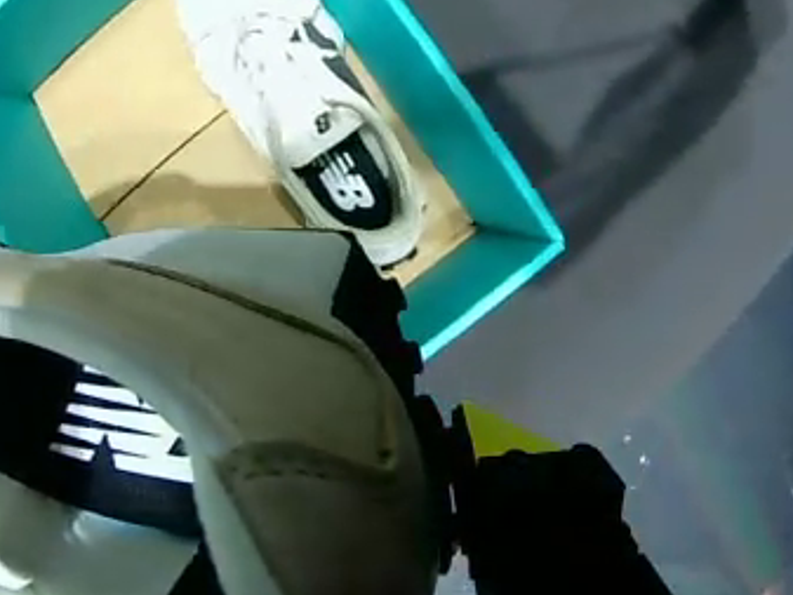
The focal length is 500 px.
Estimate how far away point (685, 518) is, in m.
1.531
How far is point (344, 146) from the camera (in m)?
0.362
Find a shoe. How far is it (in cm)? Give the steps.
Pixel: (264, 43)
Endpoints: (248, 136), (349, 71)
Size in the image = √((349 − 248)² + (136 − 71)²) = 120 px
Physical size ≈ 8.0 cm
Distance from the camera = focal length × physical size / size in the image = 500 × 8.0 / 120 = 33.3 cm
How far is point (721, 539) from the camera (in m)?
1.606
